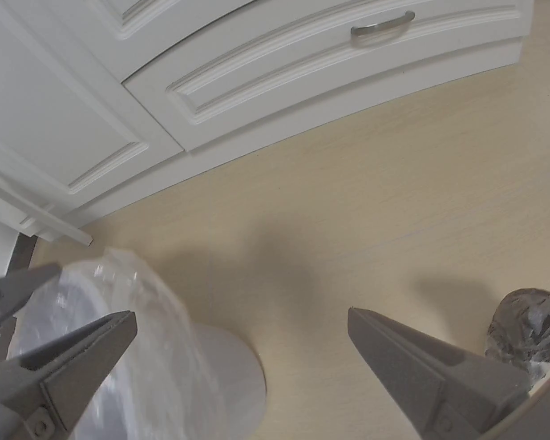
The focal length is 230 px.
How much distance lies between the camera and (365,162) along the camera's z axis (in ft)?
1.24

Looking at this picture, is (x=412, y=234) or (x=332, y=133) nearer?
(x=412, y=234)

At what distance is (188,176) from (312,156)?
0.28 metres

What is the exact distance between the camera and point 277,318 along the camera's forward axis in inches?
12.66

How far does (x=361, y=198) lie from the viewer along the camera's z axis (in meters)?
0.35

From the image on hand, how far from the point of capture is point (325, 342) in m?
0.29

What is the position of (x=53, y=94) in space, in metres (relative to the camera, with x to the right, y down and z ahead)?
(-0.360, -0.204, 0.237)

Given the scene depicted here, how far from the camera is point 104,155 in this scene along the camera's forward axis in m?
0.38

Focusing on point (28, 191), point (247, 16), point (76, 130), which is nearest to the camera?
point (247, 16)

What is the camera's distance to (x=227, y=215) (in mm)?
429

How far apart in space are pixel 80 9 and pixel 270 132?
37.6cm

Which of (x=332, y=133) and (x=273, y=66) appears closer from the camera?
(x=273, y=66)

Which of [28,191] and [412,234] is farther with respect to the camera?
[28,191]

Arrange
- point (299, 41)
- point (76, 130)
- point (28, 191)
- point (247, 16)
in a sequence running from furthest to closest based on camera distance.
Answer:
point (28, 191) → point (76, 130) → point (299, 41) → point (247, 16)

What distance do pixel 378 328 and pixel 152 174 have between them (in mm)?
522

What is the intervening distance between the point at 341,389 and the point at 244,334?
154 mm

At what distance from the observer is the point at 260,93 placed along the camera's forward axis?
1.130ft

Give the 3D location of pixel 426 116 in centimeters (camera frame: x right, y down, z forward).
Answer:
(28.6, -18.1, 36.8)

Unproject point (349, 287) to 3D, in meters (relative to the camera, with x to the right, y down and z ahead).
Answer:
(0.102, 0.092, 0.308)

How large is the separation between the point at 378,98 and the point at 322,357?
44.5 cm

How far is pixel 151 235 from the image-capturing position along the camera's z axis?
0.48 m

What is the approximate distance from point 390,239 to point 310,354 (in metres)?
0.19

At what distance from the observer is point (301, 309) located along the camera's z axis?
1.039ft
